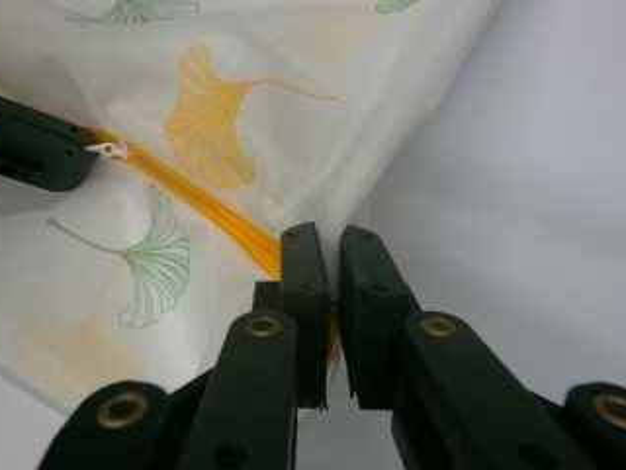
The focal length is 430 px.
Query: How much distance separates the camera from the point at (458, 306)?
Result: About 14.9 centimetres
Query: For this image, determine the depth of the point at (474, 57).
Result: About 17.6 centimetres
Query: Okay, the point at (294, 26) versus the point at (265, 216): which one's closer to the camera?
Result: The point at (265, 216)
